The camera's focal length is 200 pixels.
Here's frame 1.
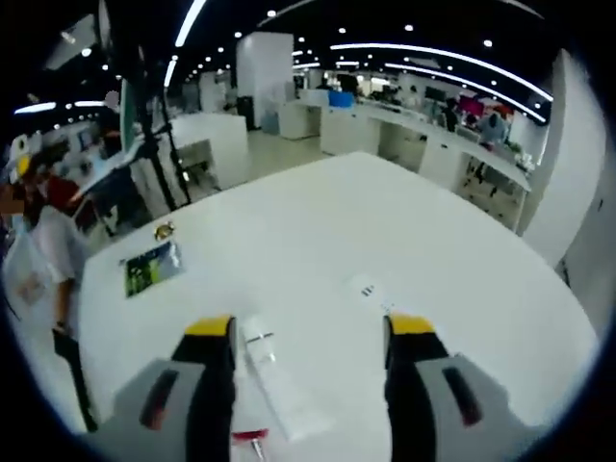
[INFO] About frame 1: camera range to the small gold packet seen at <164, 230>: 41.8 centimetres.
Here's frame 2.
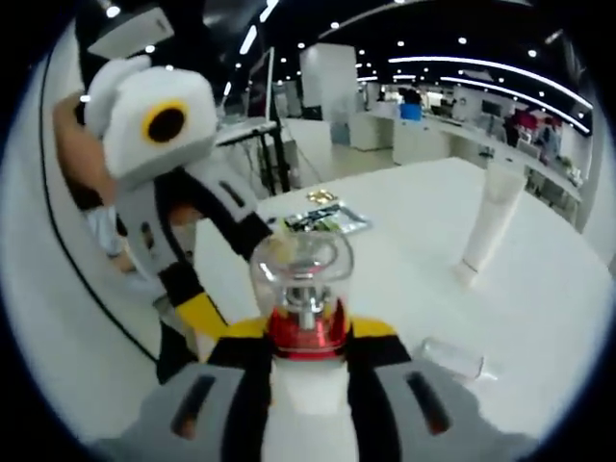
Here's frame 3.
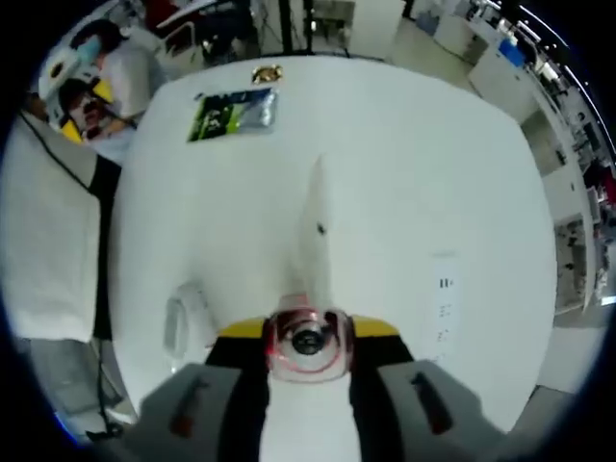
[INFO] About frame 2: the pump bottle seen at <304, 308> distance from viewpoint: 7.5 centimetres.
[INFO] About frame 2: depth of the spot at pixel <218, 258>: 34.4 centimetres.
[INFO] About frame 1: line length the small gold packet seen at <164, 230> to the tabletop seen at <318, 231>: 38.9 centimetres.
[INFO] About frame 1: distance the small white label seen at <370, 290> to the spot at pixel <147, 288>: 41.9 centimetres.
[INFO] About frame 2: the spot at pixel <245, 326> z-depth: 9.3 centimetres.
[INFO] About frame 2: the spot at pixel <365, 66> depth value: 377.9 centimetres.
